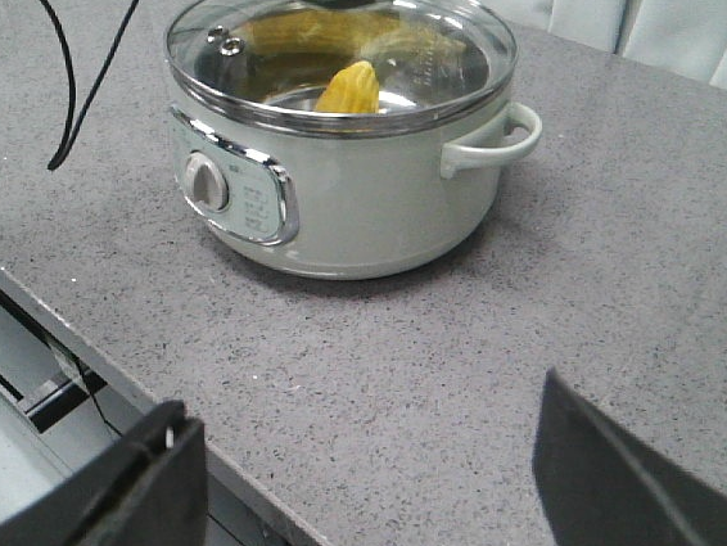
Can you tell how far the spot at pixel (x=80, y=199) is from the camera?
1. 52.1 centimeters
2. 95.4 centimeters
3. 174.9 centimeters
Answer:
1
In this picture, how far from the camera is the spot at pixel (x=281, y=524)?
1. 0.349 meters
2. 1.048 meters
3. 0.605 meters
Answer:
1
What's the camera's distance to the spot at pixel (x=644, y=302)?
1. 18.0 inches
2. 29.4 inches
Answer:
1
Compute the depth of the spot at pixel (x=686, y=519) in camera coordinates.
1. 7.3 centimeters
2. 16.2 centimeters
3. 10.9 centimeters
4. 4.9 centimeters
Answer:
1
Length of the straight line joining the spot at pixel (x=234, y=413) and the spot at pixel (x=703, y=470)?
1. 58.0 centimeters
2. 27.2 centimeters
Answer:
2
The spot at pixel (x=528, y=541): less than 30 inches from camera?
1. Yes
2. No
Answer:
1
